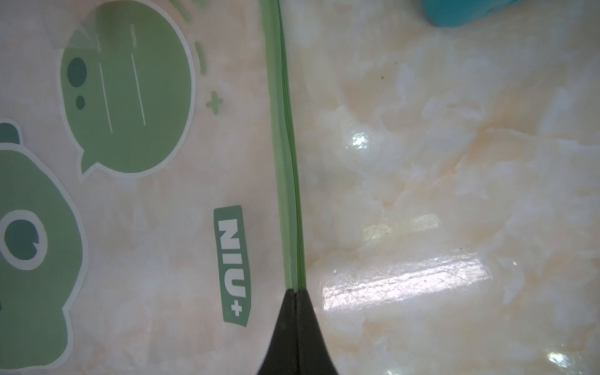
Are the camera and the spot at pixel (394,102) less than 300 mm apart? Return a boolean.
True
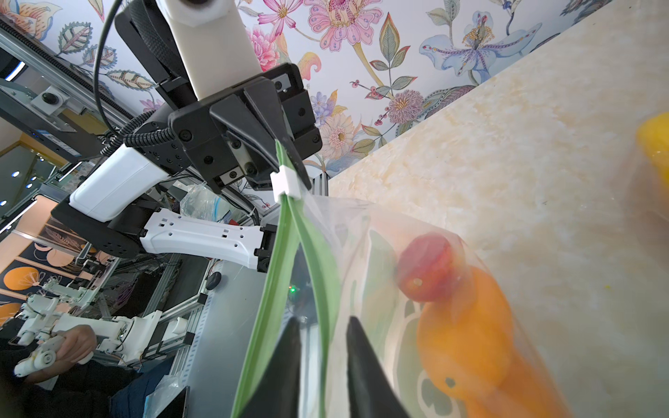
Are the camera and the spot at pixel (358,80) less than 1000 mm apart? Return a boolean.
True
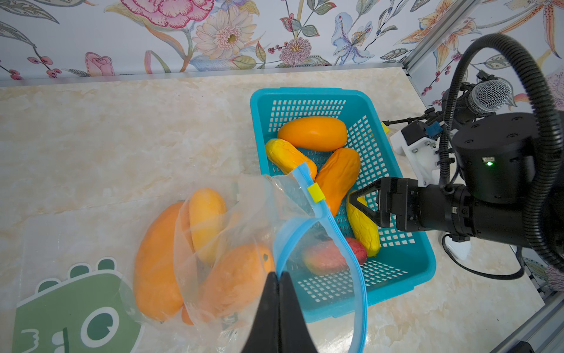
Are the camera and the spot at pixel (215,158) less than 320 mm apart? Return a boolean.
False
